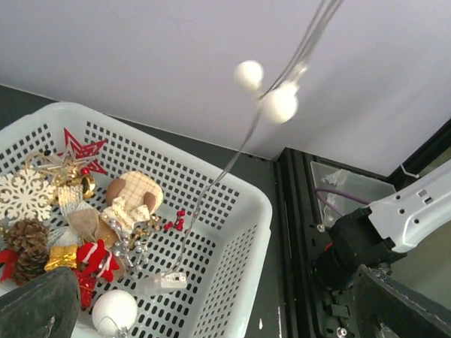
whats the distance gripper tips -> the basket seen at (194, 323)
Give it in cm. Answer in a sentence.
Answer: Distance from the claw tips to the basket seen at (194, 323) is estimated at 30.9 centimetres.
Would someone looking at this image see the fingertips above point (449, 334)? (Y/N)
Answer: Y.
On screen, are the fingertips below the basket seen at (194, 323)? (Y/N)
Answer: N.
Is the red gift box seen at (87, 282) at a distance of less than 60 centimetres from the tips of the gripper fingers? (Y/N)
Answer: Y
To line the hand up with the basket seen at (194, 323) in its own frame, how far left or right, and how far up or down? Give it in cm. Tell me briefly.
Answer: Shift 3.1 centimetres to the left and 24.7 centimetres down.
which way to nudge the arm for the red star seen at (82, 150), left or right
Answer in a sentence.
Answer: With the gripper as reference, the red star seen at (82, 150) sits to the left.
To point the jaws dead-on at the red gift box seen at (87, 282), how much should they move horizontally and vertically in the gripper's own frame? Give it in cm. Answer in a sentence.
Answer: It's 15.1 centimetres to the left and 17.7 centimetres down in the gripper's frame.
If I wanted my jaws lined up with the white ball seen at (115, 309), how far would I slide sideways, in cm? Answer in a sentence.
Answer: The sideways correction needed to align the end effector with the white ball seen at (115, 309) is 11.1 centimetres to the left.
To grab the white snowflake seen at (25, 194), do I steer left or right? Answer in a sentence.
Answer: To line up with the white snowflake seen at (25, 194), the gripper must shift left.
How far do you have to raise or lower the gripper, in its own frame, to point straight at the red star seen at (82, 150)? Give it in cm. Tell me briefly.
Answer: Shift 7.3 centimetres down.
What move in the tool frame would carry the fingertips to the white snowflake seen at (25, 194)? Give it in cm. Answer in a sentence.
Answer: Shift 25.3 centimetres to the left, 10.7 centimetres down and 26.0 centimetres forward.
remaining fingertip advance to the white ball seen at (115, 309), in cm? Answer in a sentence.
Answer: The forward offset of the white ball seen at (115, 309) from the gripper's fingertips along the gripper's axis is 15.2 centimetres.
